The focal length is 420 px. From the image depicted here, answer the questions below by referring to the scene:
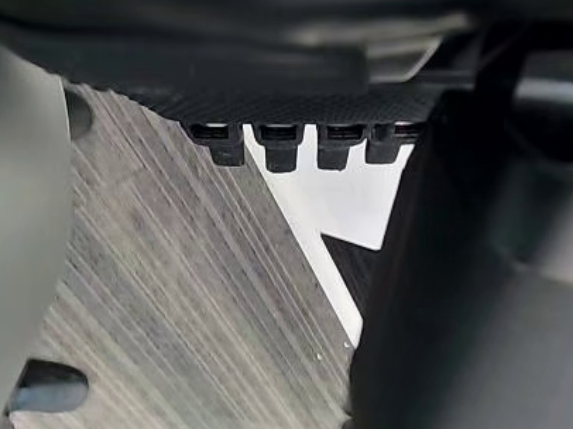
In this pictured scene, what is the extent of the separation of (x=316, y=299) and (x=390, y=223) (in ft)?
2.444

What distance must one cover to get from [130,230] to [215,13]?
618 mm

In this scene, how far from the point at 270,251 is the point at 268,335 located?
156 mm

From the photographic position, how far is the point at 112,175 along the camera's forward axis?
1.978 ft

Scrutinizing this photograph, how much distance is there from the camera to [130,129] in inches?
23.77

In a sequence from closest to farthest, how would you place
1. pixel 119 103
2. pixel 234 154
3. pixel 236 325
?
1. pixel 234 154
2. pixel 119 103
3. pixel 236 325

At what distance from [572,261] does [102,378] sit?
28.17 inches

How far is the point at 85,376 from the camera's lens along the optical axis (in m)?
0.619

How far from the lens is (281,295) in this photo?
754 mm

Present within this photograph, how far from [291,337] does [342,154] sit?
70.9cm

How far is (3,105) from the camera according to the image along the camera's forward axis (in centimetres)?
8.8

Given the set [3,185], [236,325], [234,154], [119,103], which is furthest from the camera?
[236,325]

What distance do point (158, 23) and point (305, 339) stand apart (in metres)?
0.787

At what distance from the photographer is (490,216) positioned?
42 millimetres

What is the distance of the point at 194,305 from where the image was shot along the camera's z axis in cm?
68.3

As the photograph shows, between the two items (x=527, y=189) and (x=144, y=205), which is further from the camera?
(x=144, y=205)

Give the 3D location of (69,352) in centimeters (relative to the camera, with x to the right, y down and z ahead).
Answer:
(-31.5, 20.1, 61.0)

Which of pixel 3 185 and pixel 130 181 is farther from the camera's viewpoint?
pixel 130 181

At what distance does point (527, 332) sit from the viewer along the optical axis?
0.043 m

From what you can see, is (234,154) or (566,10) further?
(234,154)

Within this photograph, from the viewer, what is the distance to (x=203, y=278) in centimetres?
68.4

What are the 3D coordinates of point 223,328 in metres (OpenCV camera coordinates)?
(-0.107, 0.195, 0.714)

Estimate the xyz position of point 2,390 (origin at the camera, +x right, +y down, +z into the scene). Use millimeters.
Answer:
(-73, 45, 107)
